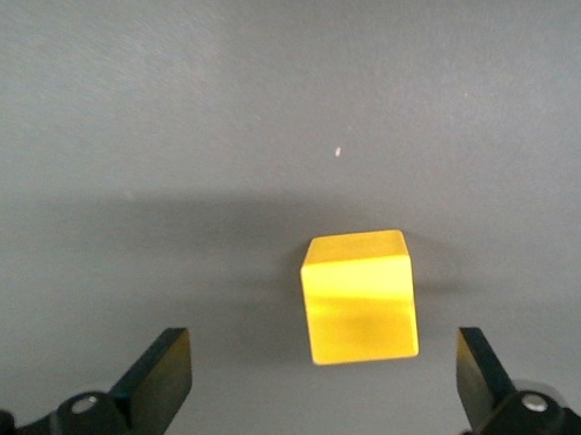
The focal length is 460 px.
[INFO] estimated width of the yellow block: 49 mm
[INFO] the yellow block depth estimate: 205 mm
